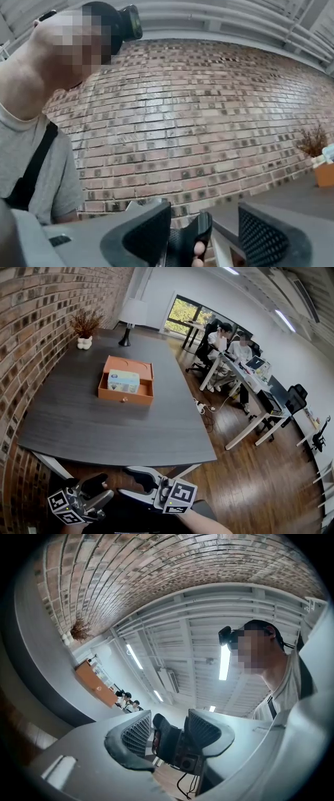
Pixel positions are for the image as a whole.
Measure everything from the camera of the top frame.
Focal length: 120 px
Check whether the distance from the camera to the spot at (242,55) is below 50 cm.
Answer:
No.
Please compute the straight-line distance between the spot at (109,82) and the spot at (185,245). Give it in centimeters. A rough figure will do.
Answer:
About 108 cm.
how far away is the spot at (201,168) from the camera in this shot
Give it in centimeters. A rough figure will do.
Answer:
About 60 cm.
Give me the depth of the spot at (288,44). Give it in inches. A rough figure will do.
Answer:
About 52 in.
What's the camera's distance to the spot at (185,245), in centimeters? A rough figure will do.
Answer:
About 12 cm.
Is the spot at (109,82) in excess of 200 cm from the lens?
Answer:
No.
